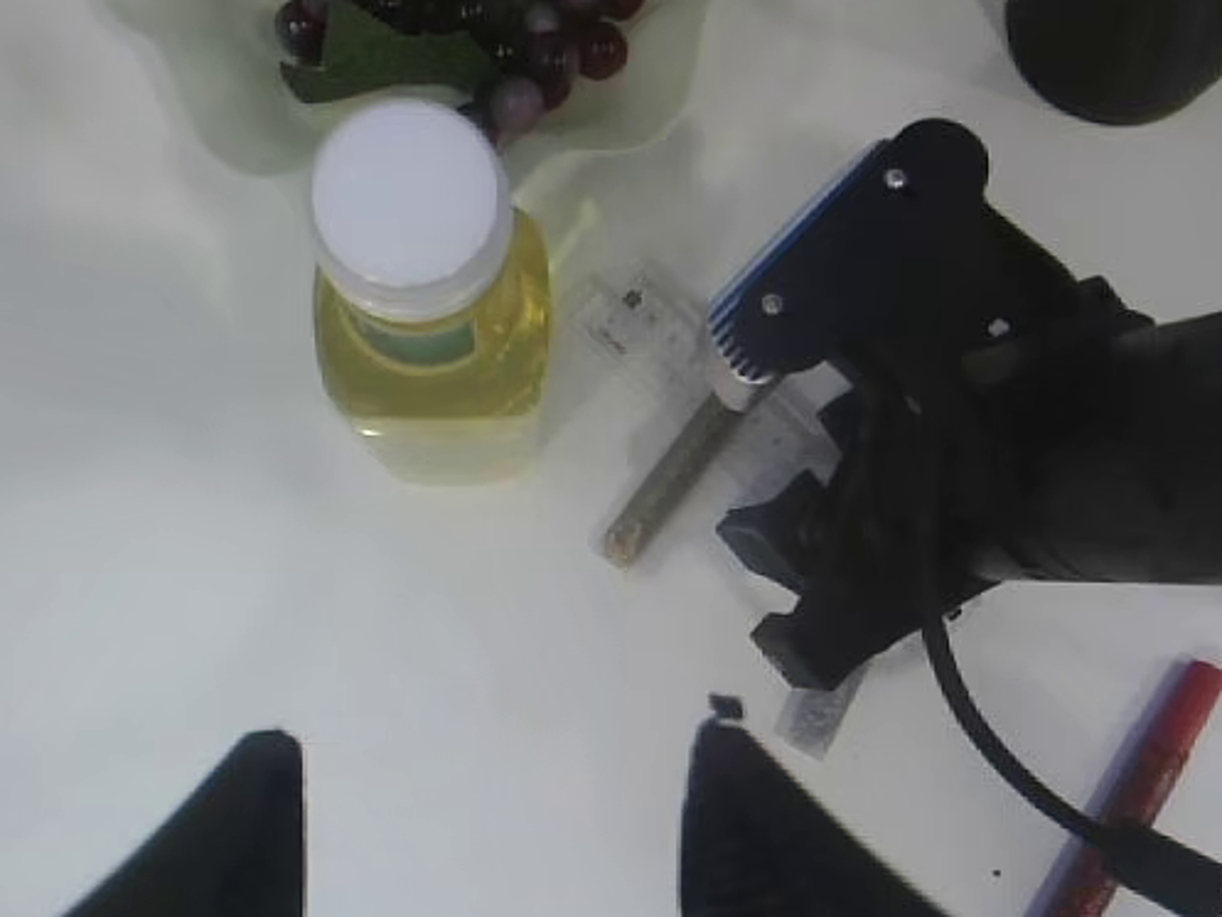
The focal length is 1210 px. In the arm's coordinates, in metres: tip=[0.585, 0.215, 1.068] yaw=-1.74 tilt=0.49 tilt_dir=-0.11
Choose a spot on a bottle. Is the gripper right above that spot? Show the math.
Bottle: pixel (433, 276)
Where the gripper would land: (506, 692)
Gap right in the image ≈ -0.015 m
Gap up in the image ≈ 0.087 m
Image right, in the arm's axes = (cos(yaw), sin(yaw)) = (cos(-1.74), sin(-1.74)) = (-0.168, -0.986)
Image up, in the arm's axes = (-sin(yaw), cos(yaw)) = (0.986, -0.168)
Move = gap right × image right + gap up × image up = -0.015 × (-0.168, -0.986) + 0.087 × (0.986, -0.168) = (0.088, 0.000) m
Goal = tip + move = (0.585, 0.215) + (0.088, 0.000) = (0.673, 0.215) m
Distance to move = √(0.088² + 0.000²) = 0.088 m
Lined up (within 0.02 m)? 0.088 ≥ 0.02, so no
